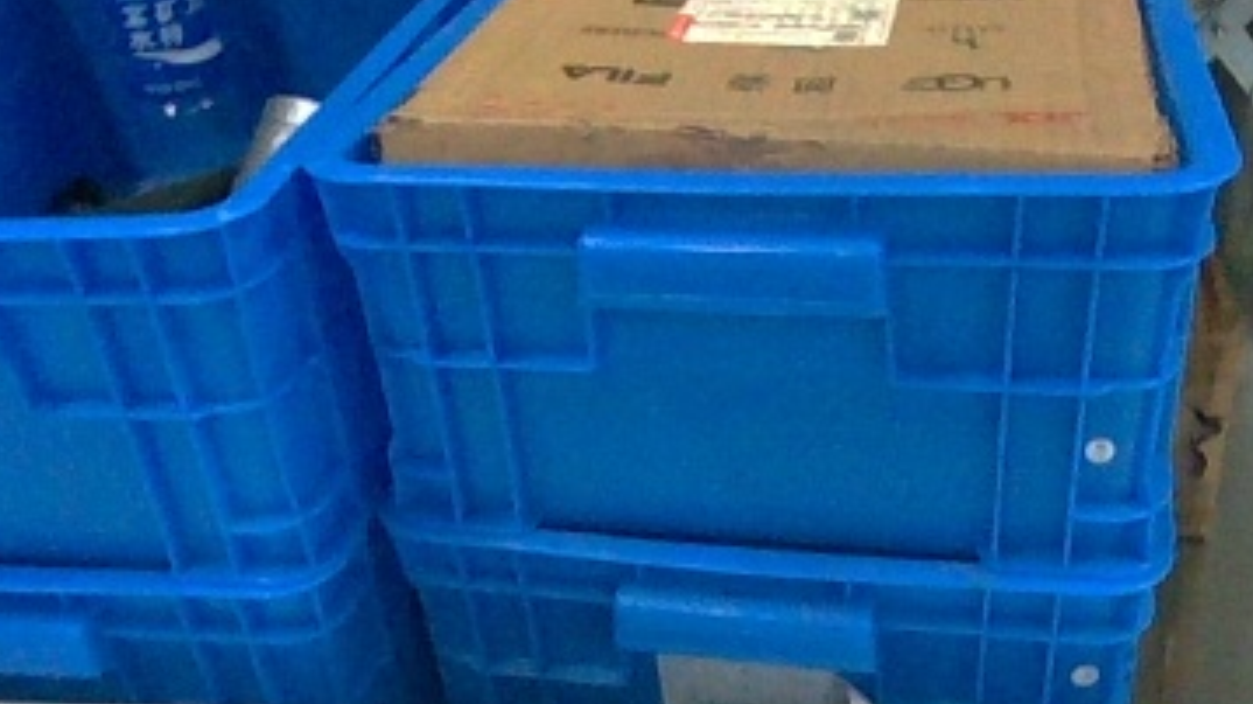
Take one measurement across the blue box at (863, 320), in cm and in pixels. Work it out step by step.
Actual size ≈ 31.9 cm
Edges: (395, 478), (1211, 204)
Size in pixels = √((1211 − 395)² + (478 − 204)²) = 861 px
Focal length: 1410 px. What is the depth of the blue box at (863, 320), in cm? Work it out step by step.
Depth = focal length × actual size ÷ size in pixels = 1410 × 31.9 ÷ 861 = 52.2 cm
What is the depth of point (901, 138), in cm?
50.8
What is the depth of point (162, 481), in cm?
54.2
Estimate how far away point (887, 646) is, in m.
0.557
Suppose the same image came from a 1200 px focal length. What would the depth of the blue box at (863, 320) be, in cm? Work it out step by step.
Depth = focal length × actual size ÷ size in pixels = 1200 × 31.9 ÷ 861 = 44.5 cm
